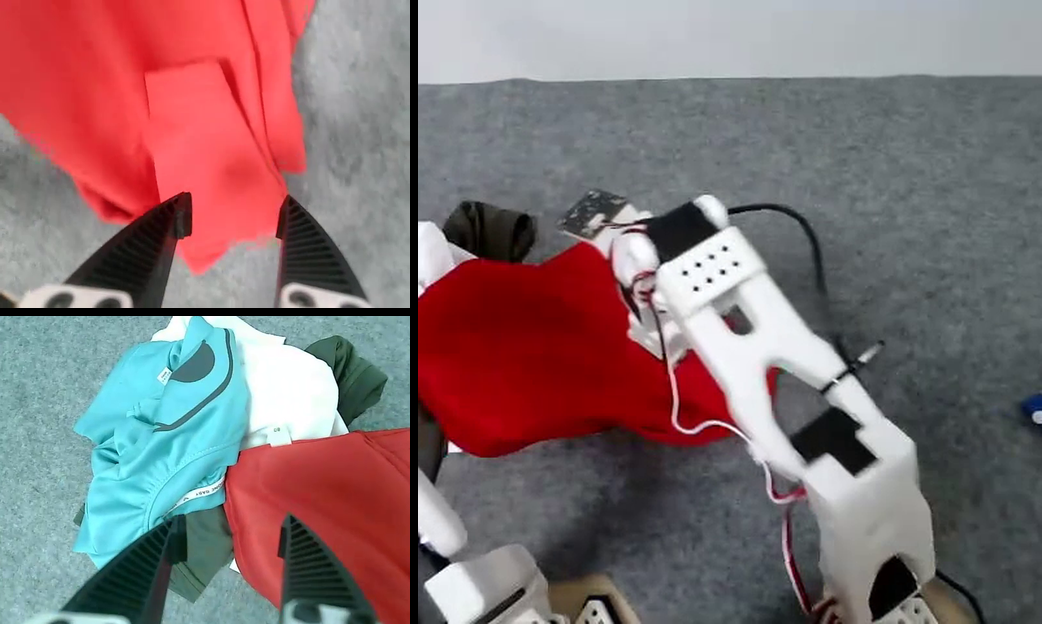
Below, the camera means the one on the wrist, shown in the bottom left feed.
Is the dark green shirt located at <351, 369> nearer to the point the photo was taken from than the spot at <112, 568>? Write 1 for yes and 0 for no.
0
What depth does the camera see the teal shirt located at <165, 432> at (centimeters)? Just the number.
21.2
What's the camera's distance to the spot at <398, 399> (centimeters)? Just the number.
29.0
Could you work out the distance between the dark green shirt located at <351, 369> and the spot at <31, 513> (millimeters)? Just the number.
335
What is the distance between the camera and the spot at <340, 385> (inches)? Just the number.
10.8
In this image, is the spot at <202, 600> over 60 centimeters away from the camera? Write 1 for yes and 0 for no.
0
